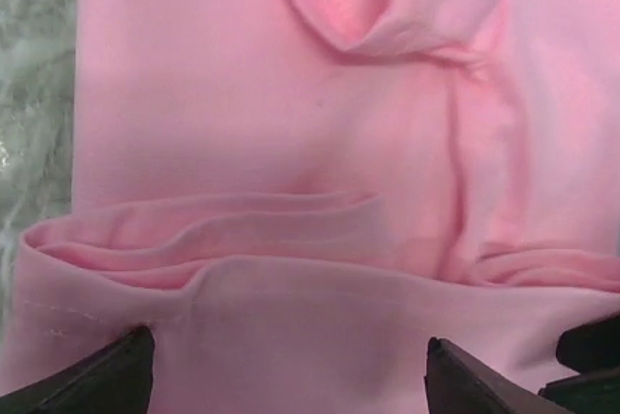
In image terms, is the pink cloth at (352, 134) left of the end effector? Reply YES or NO.
NO

In gripper-forward terms, how far away is the pink cloth from the tips (inches)?
About 2.8 inches, forward only.

